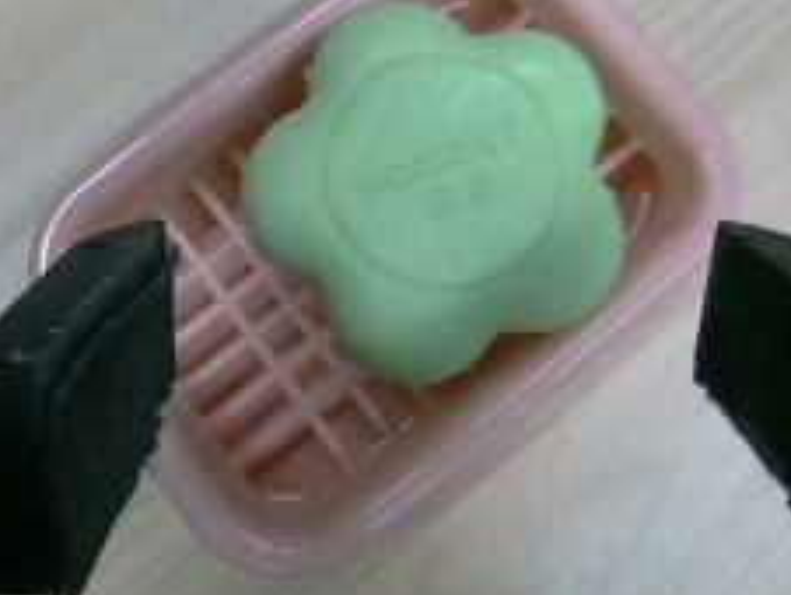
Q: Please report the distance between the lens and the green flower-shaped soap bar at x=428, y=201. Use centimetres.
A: about 12.1 centimetres
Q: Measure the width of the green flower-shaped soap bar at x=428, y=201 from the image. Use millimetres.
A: about 62 millimetres
